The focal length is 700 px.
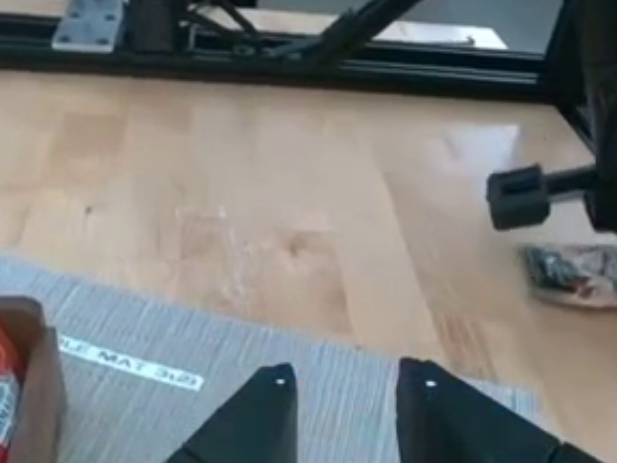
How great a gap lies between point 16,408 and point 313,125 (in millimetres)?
358

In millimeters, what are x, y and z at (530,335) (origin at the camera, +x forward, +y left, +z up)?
(391, -123, -58)

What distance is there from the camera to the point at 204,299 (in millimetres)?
379

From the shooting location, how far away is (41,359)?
270 millimetres

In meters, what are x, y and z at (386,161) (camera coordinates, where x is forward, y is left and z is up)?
(0.523, -0.057, 0.051)

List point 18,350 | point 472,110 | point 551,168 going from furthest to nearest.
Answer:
point 472,110
point 551,168
point 18,350

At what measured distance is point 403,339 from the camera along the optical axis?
375 millimetres

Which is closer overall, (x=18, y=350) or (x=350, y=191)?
(x=18, y=350)

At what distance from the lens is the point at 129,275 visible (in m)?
0.388

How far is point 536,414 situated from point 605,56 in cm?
18.0

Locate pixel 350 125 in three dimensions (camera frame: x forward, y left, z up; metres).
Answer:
(0.562, -0.033, 0.084)

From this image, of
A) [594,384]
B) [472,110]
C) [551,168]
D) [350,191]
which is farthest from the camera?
[472,110]

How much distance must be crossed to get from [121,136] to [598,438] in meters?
0.367

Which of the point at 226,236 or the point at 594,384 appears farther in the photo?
the point at 226,236

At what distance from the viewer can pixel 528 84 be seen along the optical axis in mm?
635

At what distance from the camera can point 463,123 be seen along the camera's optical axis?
591mm

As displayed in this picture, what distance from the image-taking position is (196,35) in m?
0.600

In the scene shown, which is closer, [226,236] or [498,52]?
[226,236]

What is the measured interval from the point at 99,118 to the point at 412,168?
0.778ft

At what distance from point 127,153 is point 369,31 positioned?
0.773ft

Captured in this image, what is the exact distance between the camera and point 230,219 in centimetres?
44.1

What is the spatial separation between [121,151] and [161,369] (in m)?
0.206

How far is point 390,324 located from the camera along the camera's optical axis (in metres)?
0.383
